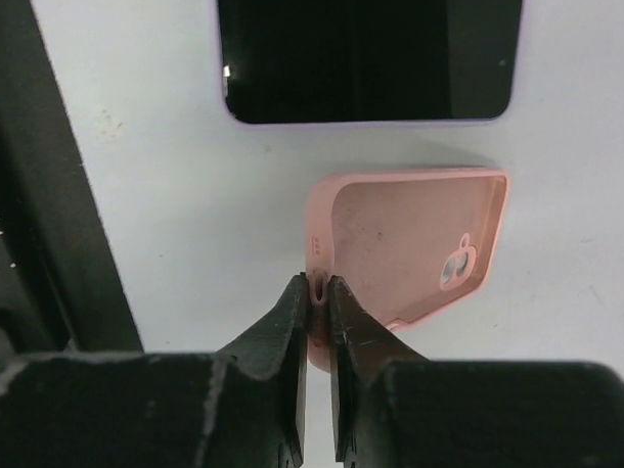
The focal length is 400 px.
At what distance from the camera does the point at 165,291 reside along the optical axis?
0.213 m

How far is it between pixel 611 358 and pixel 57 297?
38.7 centimetres

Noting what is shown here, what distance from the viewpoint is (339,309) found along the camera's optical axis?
106 mm

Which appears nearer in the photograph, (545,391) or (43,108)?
(545,391)

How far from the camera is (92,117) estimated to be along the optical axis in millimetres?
180

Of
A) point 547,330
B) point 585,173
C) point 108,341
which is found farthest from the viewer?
point 547,330

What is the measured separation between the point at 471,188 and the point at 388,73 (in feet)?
0.260

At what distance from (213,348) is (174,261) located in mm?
58

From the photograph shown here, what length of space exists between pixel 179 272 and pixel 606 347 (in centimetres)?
31.9

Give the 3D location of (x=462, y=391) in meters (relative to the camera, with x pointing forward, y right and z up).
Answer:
(0.031, 0.012, -0.013)

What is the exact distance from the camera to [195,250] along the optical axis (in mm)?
209

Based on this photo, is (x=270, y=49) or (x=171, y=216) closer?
(x=270, y=49)

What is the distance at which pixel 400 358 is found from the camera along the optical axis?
73mm

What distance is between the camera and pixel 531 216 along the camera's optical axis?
0.246 m

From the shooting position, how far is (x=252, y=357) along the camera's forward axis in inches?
2.95

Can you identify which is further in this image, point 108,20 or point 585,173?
point 585,173

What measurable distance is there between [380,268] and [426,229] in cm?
3.5

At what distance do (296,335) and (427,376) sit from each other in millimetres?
66

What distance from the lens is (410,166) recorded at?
218 millimetres

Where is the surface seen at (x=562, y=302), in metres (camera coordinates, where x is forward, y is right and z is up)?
(0.275, 0.177, -0.049)

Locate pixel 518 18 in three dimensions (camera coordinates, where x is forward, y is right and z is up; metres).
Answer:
(0.192, 0.101, 0.105)

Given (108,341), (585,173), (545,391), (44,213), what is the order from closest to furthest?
(545,391)
(44,213)
(108,341)
(585,173)

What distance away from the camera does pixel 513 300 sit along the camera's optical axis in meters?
0.265
